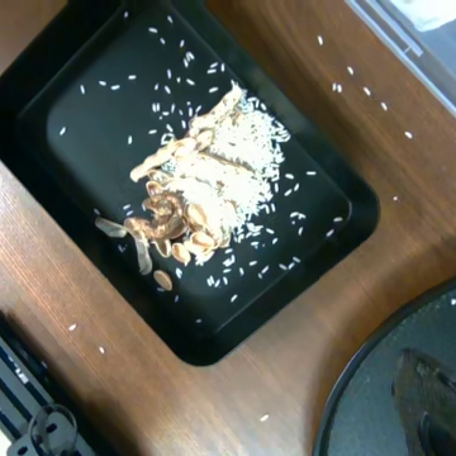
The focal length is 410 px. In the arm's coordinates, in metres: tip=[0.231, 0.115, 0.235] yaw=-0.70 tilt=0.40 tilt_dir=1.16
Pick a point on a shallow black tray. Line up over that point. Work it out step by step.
Shallow black tray: at (33, 89)
Where the gripper would land: (232, 249)
Gap right in the picture ≈ -0.166 m
Gap up in the picture ≈ 0.130 m
Picture right, in the arm's axes = (cos(yaw), sin(yaw)) = (cos(-0.70), sin(-0.70)) = (0.765, -0.644)
Picture up, in the arm's axes = (-sin(yaw), cos(yaw)) = (0.644, 0.765)
Move = gap right × picture right + gap up × picture up = -0.166 × (0.765, -0.644) + 0.130 × (0.644, 0.765) = (-0.043, 0.206) m
Target = tip + move = (0.231, 0.115) + (-0.043, 0.206) = (0.188, 0.321) m
Length of the move = √((-0.043)² + 0.206²) = 0.210 m
Lined up to begin with (within 0.02 m)? 0.210 ≥ 0.02, so no
